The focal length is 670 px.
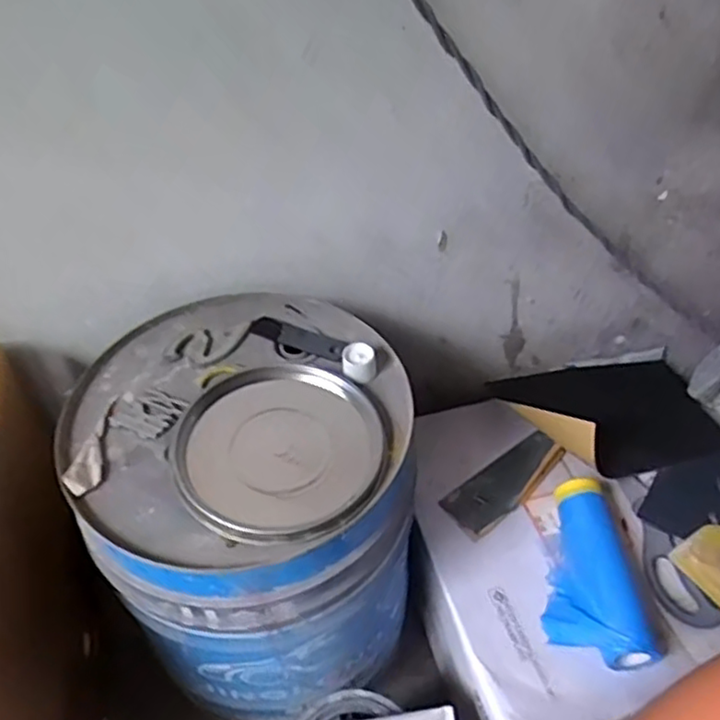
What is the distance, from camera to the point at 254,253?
1.982ft

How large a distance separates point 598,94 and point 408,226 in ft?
0.63

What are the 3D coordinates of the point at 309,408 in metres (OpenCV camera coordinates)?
(-0.038, 0.036, 0.508)

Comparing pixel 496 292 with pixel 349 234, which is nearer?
pixel 349 234

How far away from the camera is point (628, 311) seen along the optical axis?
0.75 metres

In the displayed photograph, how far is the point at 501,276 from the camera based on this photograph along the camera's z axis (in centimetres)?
68.1

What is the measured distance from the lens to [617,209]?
642 mm

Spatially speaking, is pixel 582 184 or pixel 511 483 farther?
pixel 511 483

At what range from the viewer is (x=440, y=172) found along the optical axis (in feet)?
1.85

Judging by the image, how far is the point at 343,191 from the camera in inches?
22.70

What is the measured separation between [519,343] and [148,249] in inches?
16.01

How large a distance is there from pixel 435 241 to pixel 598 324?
24.7 cm

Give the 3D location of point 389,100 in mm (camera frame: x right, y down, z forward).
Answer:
(23, -196, 508)

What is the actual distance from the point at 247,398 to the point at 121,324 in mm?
187

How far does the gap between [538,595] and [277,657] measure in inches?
9.24

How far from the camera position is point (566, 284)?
2.331 ft

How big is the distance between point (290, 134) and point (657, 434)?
504mm

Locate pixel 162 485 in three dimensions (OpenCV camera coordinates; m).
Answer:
(-0.137, 0.087, 0.468)

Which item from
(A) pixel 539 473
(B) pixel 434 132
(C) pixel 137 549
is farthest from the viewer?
(A) pixel 539 473

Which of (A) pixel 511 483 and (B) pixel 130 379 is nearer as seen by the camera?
(B) pixel 130 379

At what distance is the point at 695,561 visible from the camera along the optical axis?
59.7cm

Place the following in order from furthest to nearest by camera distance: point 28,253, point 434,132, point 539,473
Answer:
point 539,473 > point 28,253 > point 434,132

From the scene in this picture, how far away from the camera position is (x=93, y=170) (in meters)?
0.55
